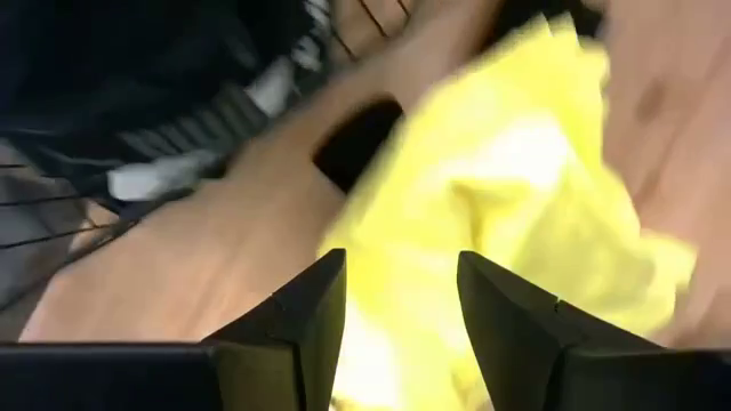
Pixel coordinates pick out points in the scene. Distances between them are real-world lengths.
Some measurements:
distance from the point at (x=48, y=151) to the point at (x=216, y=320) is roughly 16.6 centimetres
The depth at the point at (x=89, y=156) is 16.7 centimetres.
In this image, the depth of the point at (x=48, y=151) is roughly 16.3 centimetres.
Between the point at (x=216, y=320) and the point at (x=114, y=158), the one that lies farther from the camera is the point at (x=216, y=320).
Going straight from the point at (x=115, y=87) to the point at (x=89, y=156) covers 4.5 centimetres.
